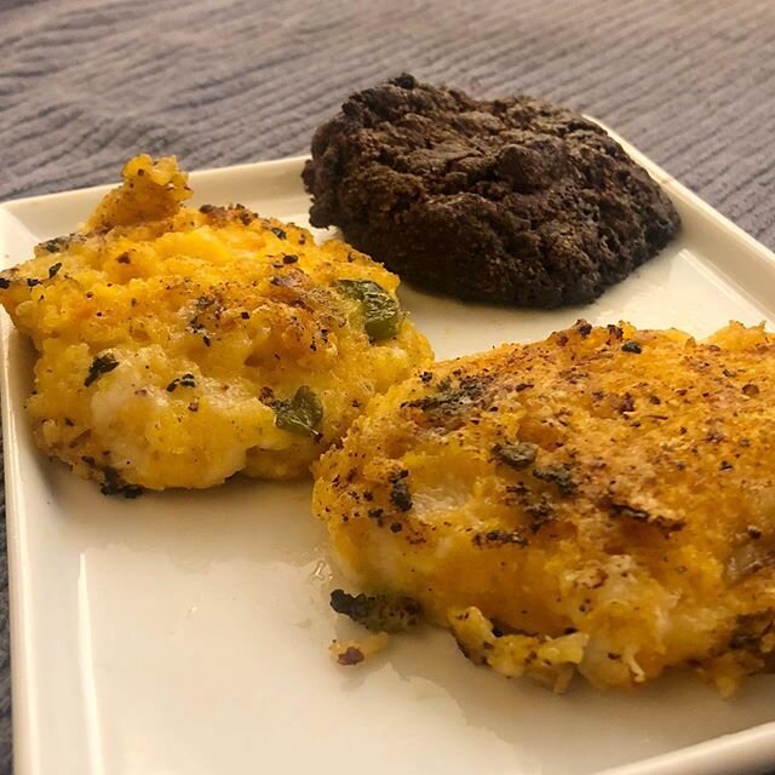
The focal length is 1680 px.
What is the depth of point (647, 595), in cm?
24.5
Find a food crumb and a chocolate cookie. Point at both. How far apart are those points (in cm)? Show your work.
Food crumb: pixel (357, 649), depth ≈ 25.8 cm
Chocolate cookie: pixel (486, 195), depth ≈ 34.8 cm
Difference in the image plane ≈ 8.4 cm
Depth difference = 34.8 − 25.8 = 9.0 cm
Distance = √(difference in the image plane² + depth difference²) = √(8.4² + 9.0²) = 12.3 cm
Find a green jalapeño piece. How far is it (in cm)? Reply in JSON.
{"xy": [373, 308], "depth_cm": 31.0}
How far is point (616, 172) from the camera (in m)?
0.363
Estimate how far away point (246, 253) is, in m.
0.320
